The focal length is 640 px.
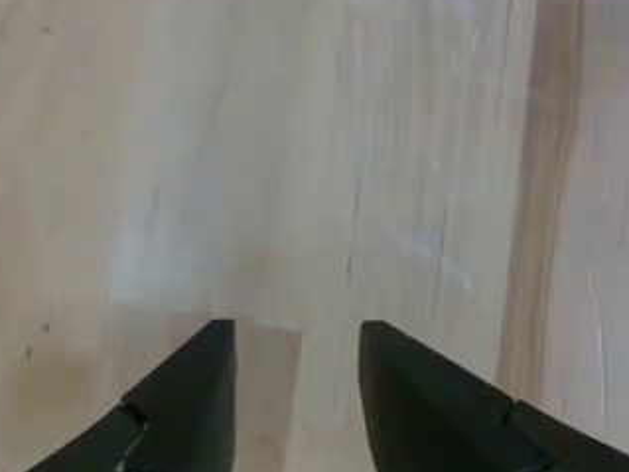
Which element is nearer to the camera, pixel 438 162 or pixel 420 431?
pixel 420 431

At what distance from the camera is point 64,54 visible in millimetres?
139

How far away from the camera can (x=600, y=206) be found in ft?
0.49

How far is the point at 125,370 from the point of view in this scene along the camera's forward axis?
0.444ft

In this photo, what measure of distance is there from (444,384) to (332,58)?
0.09 meters

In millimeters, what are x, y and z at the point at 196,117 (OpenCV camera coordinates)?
(-27, -26, 142)

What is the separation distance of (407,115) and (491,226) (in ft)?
0.10

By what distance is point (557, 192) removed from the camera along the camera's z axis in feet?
0.49

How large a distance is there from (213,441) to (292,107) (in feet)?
0.30

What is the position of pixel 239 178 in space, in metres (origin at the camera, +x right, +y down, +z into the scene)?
(-0.017, -0.013, 0.142)

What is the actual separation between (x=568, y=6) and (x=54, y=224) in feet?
0.42

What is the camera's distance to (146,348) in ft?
0.45

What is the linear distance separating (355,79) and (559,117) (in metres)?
0.05

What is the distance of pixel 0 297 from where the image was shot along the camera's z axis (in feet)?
0.44

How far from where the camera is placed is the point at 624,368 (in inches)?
5.83

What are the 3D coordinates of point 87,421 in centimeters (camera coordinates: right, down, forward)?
(-4.9, 4.0, 13.4)

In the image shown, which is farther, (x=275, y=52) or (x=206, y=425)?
(x=275, y=52)

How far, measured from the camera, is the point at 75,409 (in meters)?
0.13

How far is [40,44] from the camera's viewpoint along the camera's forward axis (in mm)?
139

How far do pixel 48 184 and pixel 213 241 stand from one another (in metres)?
0.04

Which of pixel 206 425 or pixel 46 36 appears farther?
pixel 46 36
